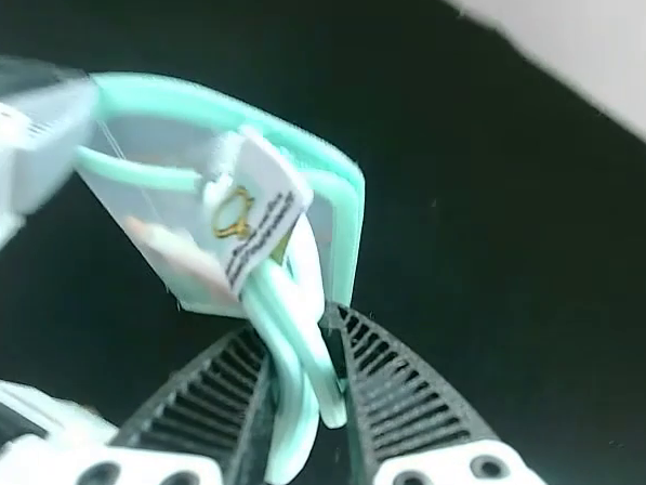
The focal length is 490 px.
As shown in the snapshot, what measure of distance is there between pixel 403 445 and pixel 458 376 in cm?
30.7

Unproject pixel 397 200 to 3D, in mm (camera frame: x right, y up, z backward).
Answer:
(68, 38, -443)

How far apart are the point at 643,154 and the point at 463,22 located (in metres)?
0.234

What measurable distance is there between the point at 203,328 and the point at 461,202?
0.810ft

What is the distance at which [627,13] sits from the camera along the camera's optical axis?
0.397 metres

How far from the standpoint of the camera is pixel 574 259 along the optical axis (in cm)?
41.8

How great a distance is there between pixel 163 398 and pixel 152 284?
0.312 metres

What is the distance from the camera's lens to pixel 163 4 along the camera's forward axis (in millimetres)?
538

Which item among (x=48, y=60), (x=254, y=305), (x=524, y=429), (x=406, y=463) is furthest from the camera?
(x=48, y=60)

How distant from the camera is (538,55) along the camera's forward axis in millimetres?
492

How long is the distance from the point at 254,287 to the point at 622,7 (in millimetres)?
433

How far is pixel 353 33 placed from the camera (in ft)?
1.754

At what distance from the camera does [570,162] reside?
463 millimetres

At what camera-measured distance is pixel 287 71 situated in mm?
508

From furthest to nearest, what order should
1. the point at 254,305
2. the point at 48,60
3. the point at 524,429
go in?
the point at 48,60 > the point at 524,429 > the point at 254,305

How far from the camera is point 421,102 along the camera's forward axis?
1.621ft

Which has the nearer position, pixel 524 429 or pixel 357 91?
pixel 524 429

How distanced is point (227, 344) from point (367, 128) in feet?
1.292

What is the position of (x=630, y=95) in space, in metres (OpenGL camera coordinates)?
(0.280, 0.133, -0.443)

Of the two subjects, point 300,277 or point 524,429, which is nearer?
point 300,277

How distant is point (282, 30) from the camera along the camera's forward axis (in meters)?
0.533

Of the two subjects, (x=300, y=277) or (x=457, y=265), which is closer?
(x=300, y=277)

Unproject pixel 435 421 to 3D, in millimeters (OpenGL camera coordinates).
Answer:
(20, -32, -89)
